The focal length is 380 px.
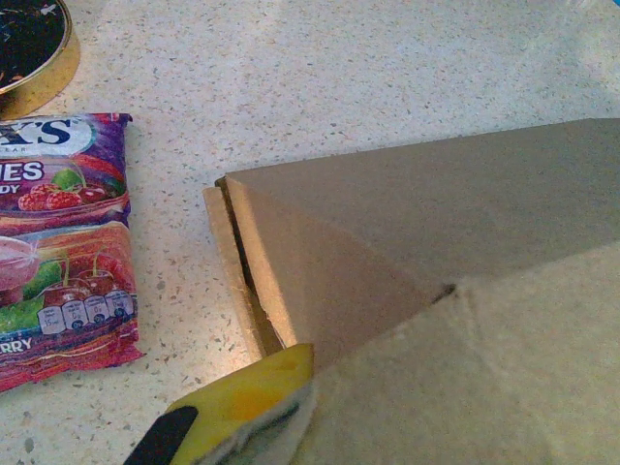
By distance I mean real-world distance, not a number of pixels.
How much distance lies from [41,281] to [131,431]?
0.254ft

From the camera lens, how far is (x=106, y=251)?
17.3 centimetres

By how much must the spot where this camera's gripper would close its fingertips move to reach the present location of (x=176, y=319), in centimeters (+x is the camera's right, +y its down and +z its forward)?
(-7.1, 1.1, 10.3)

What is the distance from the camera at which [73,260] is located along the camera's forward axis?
0.168m

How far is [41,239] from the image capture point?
0.172 meters

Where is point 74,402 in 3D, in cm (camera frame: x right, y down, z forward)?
(-10.7, 7.7, 16.9)

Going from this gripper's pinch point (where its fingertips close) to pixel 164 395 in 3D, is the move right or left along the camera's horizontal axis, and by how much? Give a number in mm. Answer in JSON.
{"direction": "left", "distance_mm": 71}

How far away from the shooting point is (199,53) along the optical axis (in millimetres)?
298

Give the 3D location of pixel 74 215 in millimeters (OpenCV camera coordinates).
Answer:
(-113, -8, 180)

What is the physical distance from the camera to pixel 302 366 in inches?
3.10

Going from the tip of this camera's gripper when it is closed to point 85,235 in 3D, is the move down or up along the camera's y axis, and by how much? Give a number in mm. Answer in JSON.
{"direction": "up", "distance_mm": 32}

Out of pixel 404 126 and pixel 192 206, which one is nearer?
pixel 192 206

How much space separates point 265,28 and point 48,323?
0.949 ft

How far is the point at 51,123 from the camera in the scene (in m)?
0.201

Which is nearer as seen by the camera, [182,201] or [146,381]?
[146,381]

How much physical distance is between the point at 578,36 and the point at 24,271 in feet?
1.919

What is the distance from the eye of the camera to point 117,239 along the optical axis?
0.180m

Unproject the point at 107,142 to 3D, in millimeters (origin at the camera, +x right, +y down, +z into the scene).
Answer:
(-112, -49, 206)

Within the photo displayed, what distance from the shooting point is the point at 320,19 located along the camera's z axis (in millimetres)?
354

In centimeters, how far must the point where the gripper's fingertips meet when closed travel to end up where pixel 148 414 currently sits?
12.1

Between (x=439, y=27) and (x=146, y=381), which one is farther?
(x=439, y=27)

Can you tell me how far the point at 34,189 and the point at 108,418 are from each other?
0.367ft

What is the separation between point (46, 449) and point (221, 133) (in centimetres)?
19.8

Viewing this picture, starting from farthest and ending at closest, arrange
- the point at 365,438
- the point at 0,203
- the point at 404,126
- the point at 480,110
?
the point at 480,110 > the point at 404,126 > the point at 0,203 > the point at 365,438

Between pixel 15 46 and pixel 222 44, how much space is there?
140 millimetres

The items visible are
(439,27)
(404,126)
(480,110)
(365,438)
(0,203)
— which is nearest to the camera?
(365,438)

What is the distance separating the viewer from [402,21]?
1.253ft
